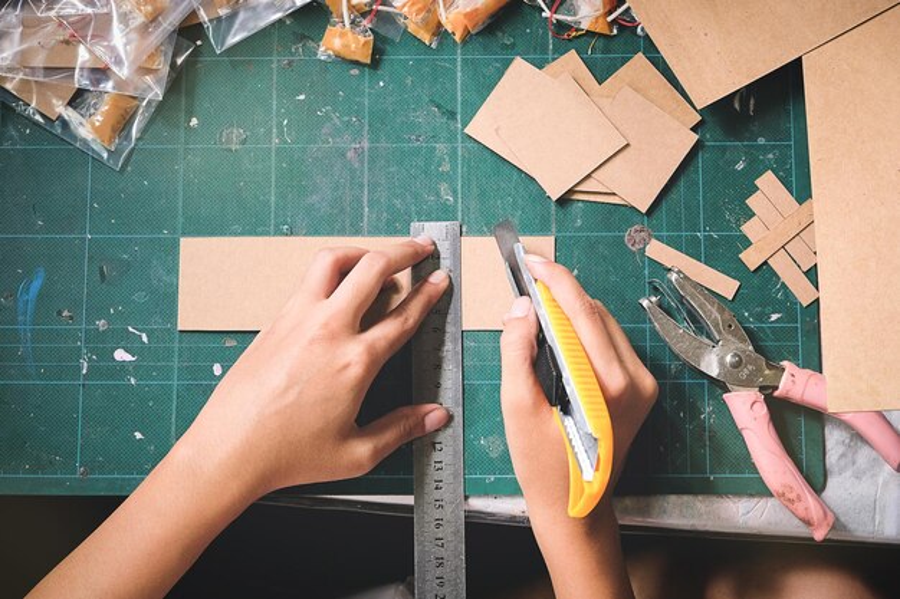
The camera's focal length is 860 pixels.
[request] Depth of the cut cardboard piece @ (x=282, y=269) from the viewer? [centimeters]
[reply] Maybe 46.1 cm.
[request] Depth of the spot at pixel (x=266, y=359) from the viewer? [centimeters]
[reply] Maybe 39.6 cm.
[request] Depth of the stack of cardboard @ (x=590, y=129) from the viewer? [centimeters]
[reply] Maybe 45.5 cm.
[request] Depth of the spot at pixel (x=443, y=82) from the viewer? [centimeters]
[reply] Maybe 47.0 cm.
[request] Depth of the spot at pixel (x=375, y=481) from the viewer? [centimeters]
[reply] Maybe 46.2 cm.
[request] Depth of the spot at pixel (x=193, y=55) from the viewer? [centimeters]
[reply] Maybe 47.0 cm.
